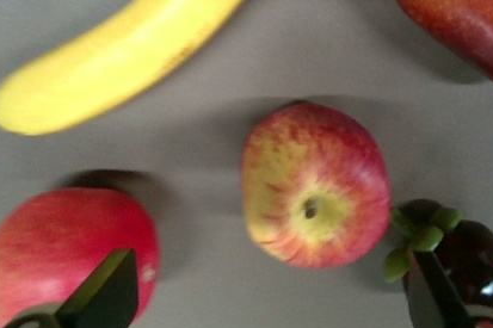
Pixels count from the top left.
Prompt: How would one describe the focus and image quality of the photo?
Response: Slightly soft and grainy.

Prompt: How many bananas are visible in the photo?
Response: There is one banana visible.

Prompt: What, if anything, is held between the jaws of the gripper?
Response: The gripper is not holding anything between its jaws.

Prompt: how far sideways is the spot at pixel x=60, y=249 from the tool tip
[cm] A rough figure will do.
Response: 9 to the left

